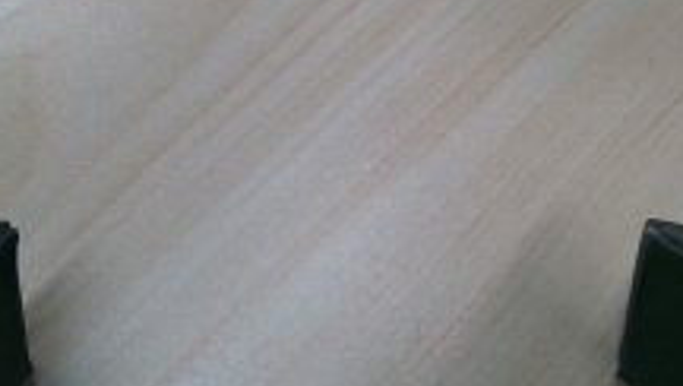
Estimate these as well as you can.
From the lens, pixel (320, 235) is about 138 mm away.
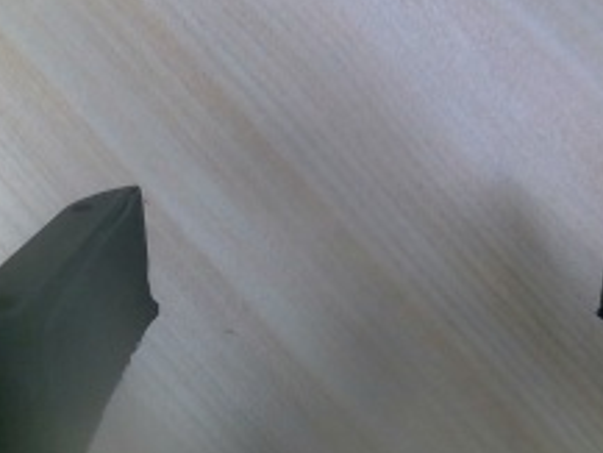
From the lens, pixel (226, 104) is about 132 mm away.
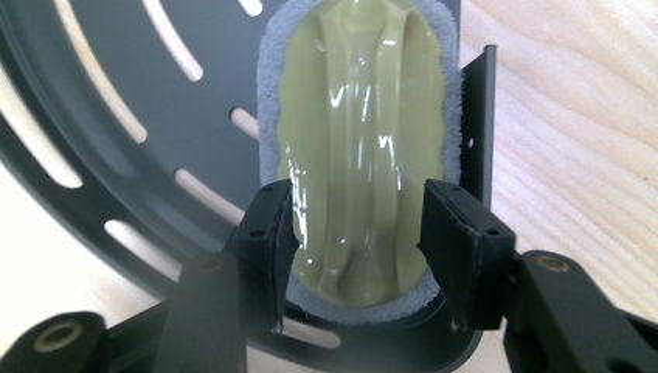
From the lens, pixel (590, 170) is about 152 mm away.
